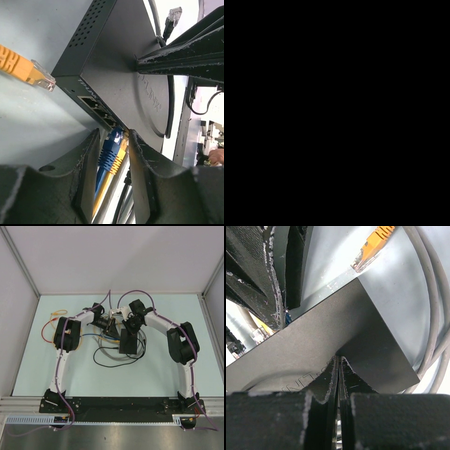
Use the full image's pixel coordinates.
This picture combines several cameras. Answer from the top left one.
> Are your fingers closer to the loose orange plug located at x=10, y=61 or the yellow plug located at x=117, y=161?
The yellow plug.
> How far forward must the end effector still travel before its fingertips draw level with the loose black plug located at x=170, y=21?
11.4 cm.
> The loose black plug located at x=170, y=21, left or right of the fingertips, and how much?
6.0 cm to the right.
